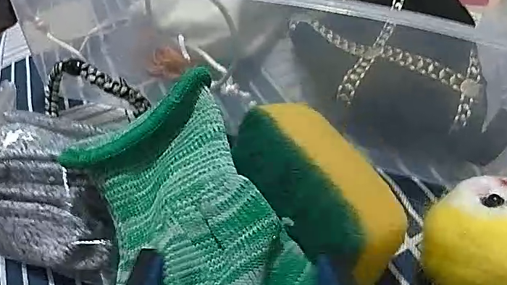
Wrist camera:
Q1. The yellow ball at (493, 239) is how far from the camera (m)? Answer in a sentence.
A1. The estimated depth of the yellow ball at (493, 239) from the camera is 0.109 m.

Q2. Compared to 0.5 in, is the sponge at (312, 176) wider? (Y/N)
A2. Y

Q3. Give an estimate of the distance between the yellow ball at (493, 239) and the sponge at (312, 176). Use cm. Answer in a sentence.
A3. A string stretched from the yellow ball at (493, 239) to the sponge at (312, 176) would measure 5.5 cm.

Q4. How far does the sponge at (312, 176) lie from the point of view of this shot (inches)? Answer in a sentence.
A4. The camera is separated from the sponge at (312, 176) by 4.8 in.

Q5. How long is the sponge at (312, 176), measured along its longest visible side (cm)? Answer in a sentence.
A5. The physical length of the sponge at (312, 176) comes to roughly 6.1 cm.

